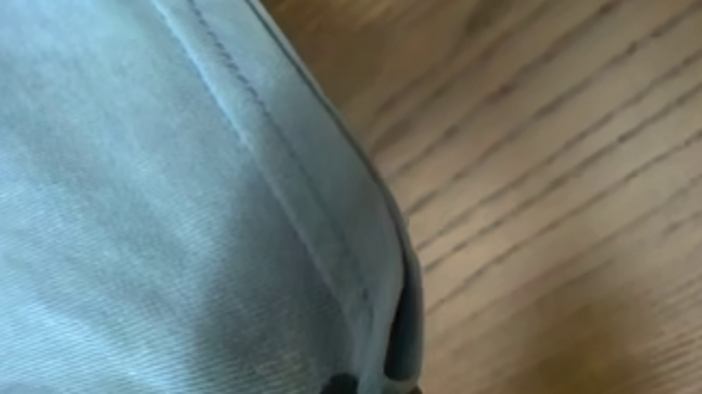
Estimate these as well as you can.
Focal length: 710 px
Give the depth of pixel <531, 94> relative to the camera. Answer in a sentence.

I'd estimate 17 centimetres.

How far is pixel <414, 24> from where the picture was taken? Tell me briefly.

Approximately 17 centimetres.

What distance is pixel <690, 174> from the camera at? Tell me briefly.

Roughly 18 centimetres from the viewpoint.

